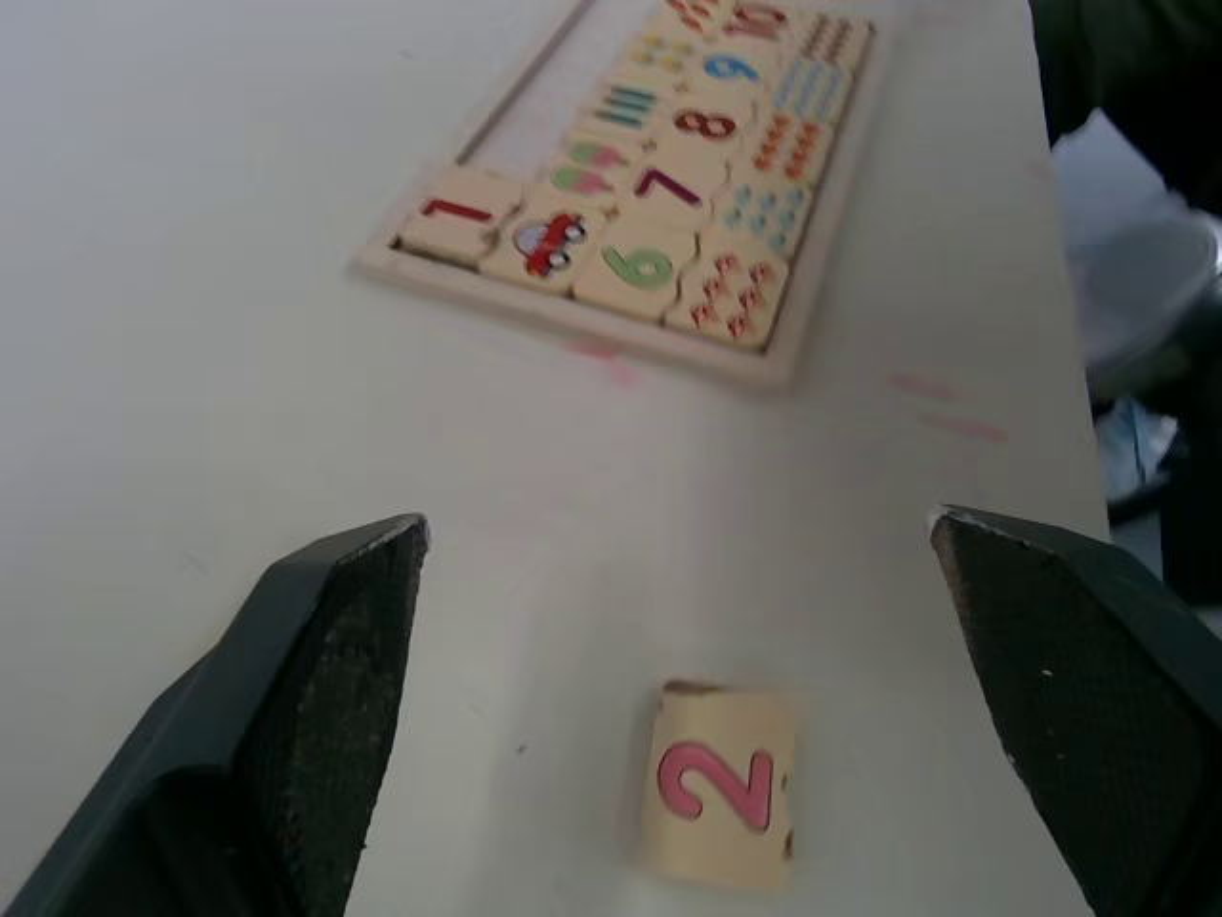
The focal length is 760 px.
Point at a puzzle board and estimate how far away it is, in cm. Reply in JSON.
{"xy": [642, 195], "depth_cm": 22.7}
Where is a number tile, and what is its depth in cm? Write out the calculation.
Pixel: (715, 822)
Edges: (645, 780), (790, 791)
Apparent span = sqrt((790 - 645)**2 + (791 - 780)**2) = 145 px
Real span ~ 2.7 cm
Depth = focal length * real span / apparent span = 760 * 2.7 / 145 = 14.2 cm
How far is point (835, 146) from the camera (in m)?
0.250
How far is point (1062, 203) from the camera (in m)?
0.242
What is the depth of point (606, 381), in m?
0.194
